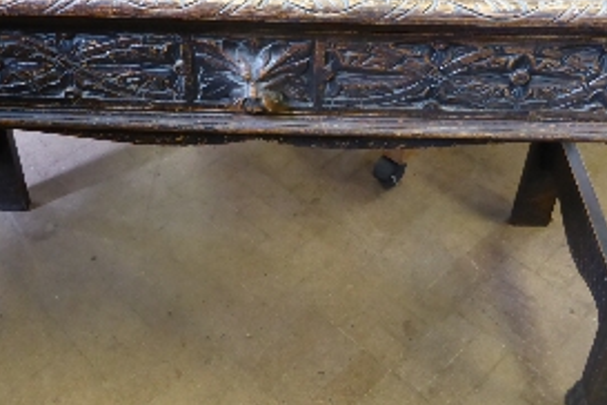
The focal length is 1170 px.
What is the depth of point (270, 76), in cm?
124.4
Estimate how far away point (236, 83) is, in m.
1.26
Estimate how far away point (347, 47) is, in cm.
122.7
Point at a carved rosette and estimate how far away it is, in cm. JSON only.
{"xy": [254, 74], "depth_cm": 124.1}
